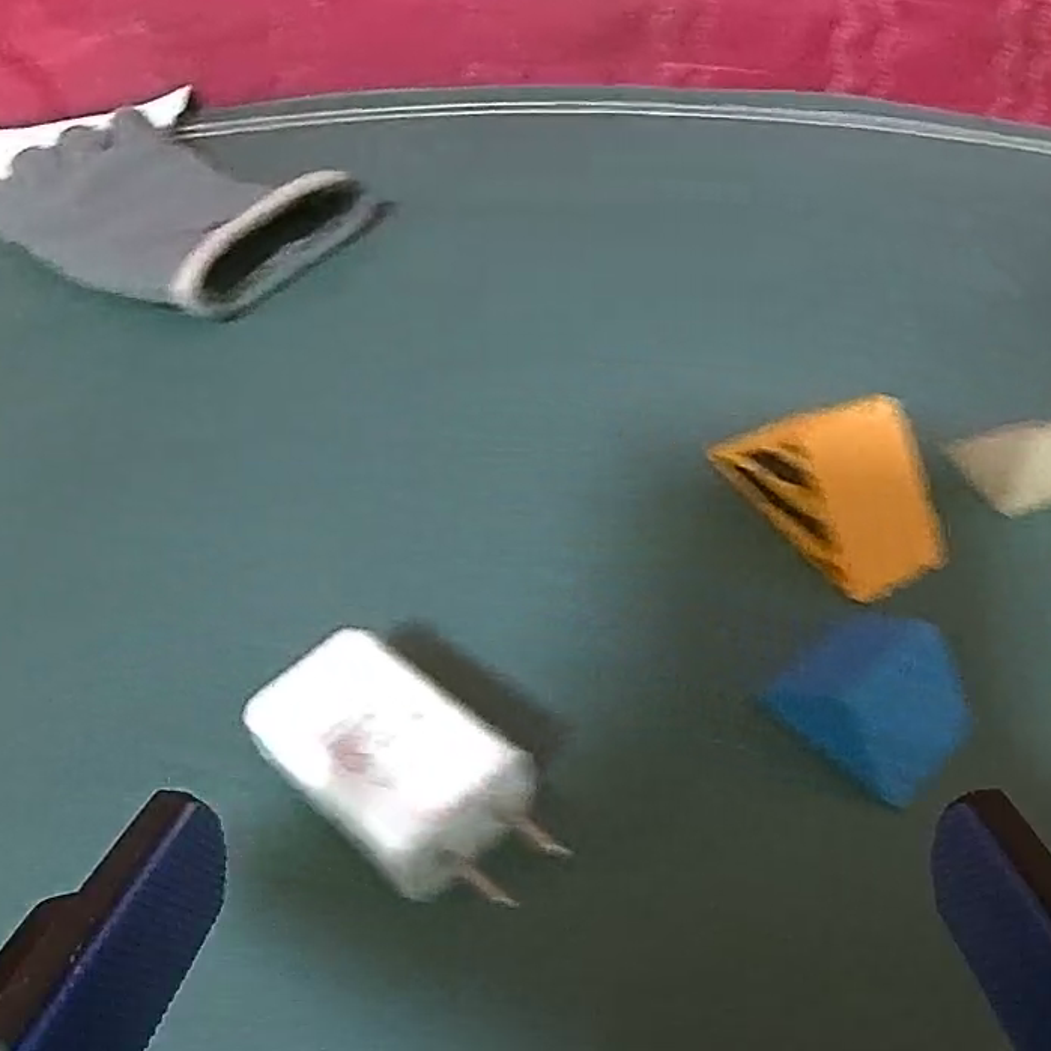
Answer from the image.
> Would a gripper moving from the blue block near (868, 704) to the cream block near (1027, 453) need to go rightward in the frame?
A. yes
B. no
A
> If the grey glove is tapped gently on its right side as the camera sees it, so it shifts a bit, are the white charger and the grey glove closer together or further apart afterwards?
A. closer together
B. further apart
B
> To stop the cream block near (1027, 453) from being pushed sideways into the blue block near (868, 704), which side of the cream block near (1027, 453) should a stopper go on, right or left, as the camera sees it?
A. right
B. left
B
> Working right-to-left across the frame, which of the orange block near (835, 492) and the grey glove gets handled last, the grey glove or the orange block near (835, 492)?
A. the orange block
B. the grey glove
B
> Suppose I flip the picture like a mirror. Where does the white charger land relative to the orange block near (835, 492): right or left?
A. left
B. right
B
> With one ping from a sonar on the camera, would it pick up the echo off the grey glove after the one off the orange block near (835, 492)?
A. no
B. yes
B
